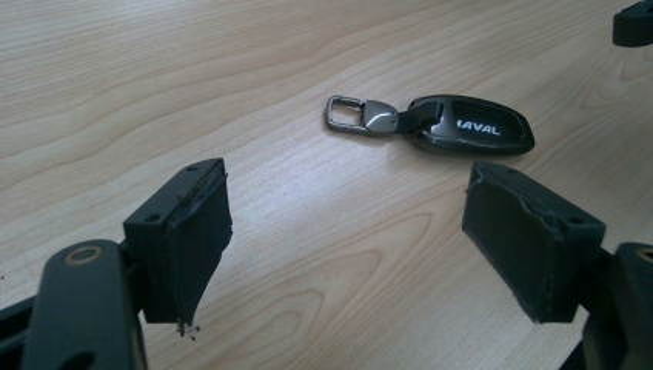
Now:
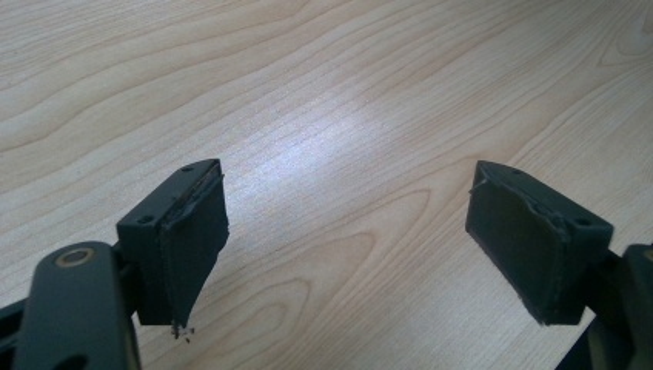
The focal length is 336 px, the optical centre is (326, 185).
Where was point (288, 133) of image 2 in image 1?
[305, 158]
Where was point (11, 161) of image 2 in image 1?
[64, 174]
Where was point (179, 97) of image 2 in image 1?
[210, 124]
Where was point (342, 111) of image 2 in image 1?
[353, 141]
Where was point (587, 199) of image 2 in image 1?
hidden
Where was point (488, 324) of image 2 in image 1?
[485, 339]
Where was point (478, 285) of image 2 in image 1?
[475, 303]
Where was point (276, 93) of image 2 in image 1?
[295, 123]
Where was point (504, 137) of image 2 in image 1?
hidden
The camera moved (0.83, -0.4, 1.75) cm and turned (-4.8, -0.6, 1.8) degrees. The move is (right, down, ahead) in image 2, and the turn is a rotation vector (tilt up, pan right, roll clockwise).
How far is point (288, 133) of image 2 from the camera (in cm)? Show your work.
Match in image 1: (305, 158)
Lens distortion: small
With the camera's turn undone = (305, 158) rotated by (4.8, 0.6, -1.8) degrees = (307, 130)
Disparity in x = 307 - 288 = 19 px
Pixels from centre = 307 - 326 = -19 px
Depth = (focal length × move right - pixels from centre × move ahead) / disparity = (336 × 0.83 - (-19) × 1.75) / 19 = (278.88 - (-33.25)) / 19 = 312.13 / 19 = 16.4 cm
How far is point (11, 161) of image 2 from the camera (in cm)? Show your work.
Match in image 1: (64, 174)
Lens distortion: small
With the camera's turn undone = (64, 174) rotated by (4.8, 0.6, -1.8) degrees = (68, 154)
Disparity in x = 68 - 11 = 57 px
Pixels from centre = 68 - 326 = -258 px
Depth = (focal length × move right - pixels from centre × move ahead) / disparity = (336 × 0.83 - (-258) × 1.75) / 57 = (278.88 - (-451.5)) / 57 = 730.38 / 57 = 12.8 cm
